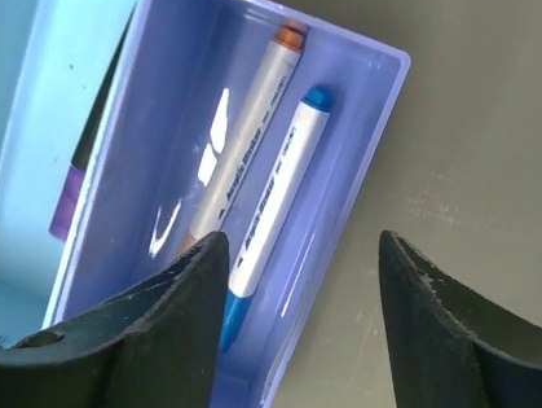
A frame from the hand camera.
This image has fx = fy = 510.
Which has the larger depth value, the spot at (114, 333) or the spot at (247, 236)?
the spot at (247, 236)
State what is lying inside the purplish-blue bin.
Two markers, one with orange ends and one with blue ends, lie side by side in the bin.
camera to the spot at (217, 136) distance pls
approximately 21.6 centimeters
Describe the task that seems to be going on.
The gripper seems to be picking up markers from a bin or putting them away in it.
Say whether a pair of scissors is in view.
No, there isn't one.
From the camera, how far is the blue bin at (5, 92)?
approximately 21.9 centimeters
